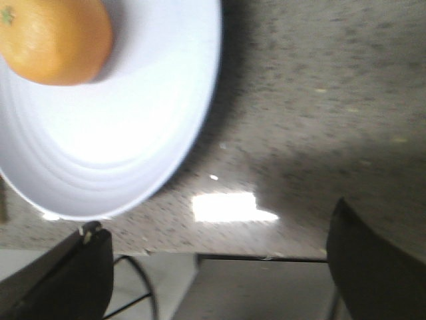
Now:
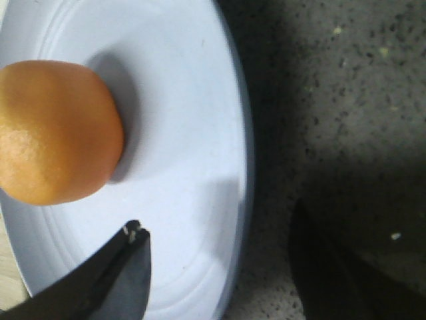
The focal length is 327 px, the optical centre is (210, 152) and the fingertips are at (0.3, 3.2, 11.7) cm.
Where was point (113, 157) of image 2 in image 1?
[104, 52]
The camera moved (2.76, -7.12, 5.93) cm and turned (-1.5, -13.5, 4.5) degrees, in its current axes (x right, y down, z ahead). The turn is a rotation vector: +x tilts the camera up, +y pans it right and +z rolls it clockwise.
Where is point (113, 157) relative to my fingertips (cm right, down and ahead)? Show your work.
Same point in image 1: (104, 52)
Lens distortion: small
Without the rotation = (104, 52) rotated by (1.5, 13.5, -4.5) degrees = (177, 53)
Parallax in y = 53 − 157 = -104 px
Pixels from centre = 53 − 152 = -99 px
Depth = (focal length × move down − pixels from centre × move ahead) / parallax = (327 × (-7.12) − (-99) × 5.93) / (-104) = (-2328.24 − (-587.07)) / (-104) = -1741.17 / (-104) = 16.7 cm
Right of the camera = (x − centre x) × depth / focal length = (113 − 210) × 16.7 / 327 = -5.0 cm
Down from the camera = (y − centre y) × depth / focal length = (157 − 152) × 16.7 / 327 = 0.3 cm
From the fingertips = (right, down, depth) − fingertips = (-5.0, 0.3, 16.7) − (0.3, 3.2, 11.7) = (-5.3, -2.9, 5.0) cm
Would closing now pinch that exact spot? no
